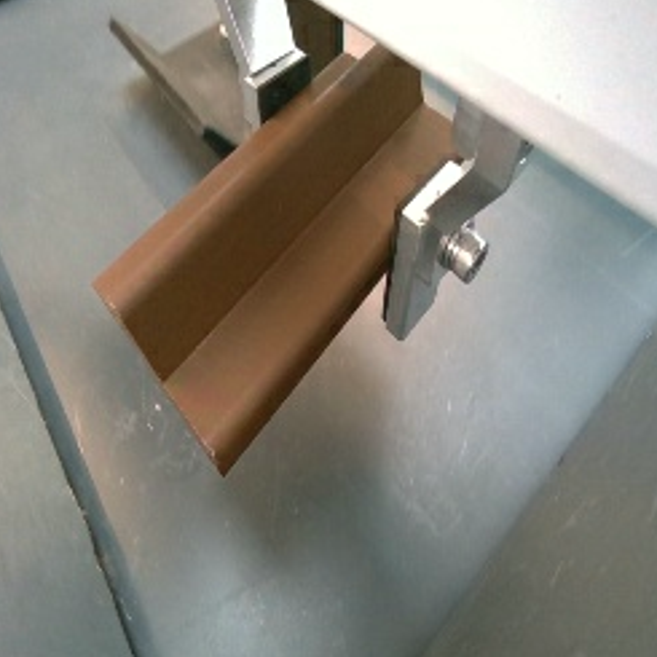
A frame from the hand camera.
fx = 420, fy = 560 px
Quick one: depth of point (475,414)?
19.0cm
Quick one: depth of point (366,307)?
21.6cm
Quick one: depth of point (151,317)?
10.3cm
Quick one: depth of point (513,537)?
15.7cm
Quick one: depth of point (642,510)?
13.6cm
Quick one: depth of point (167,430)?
19.0cm
